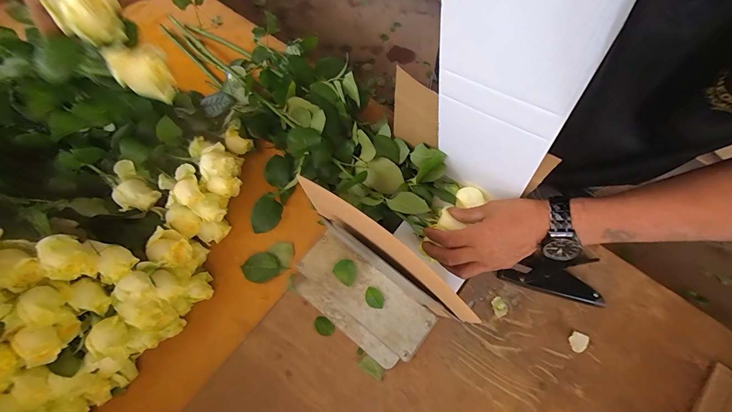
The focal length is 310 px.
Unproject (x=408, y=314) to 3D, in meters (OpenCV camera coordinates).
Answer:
(0.064, 0.162, 0.473)

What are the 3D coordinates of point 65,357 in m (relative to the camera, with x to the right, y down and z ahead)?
(-0.357, 0.180, 0.374)

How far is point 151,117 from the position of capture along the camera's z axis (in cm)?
48.2

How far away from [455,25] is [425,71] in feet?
4.436

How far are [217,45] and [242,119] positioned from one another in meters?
0.248

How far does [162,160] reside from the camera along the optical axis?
18.76 inches

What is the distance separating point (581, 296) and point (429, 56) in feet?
4.404

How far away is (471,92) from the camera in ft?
0.984

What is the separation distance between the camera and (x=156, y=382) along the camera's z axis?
46.9cm

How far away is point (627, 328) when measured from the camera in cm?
47.6

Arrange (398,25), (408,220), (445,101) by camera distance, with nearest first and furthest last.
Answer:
(445,101), (408,220), (398,25)

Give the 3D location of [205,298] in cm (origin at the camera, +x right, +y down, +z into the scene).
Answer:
(-25.0, 14.4, 49.1)

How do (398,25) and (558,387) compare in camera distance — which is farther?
(398,25)

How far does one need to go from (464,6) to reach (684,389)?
60.0cm

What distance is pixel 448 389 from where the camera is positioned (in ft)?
1.516

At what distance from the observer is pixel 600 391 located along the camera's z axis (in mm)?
451

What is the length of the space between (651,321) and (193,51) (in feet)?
3.098

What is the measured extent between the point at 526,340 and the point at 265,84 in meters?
0.617

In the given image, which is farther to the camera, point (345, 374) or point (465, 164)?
point (345, 374)

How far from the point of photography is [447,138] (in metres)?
0.394

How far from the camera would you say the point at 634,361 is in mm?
463

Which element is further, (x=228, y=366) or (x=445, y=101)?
(x=228, y=366)

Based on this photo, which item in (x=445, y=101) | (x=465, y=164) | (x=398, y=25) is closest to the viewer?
(x=445, y=101)
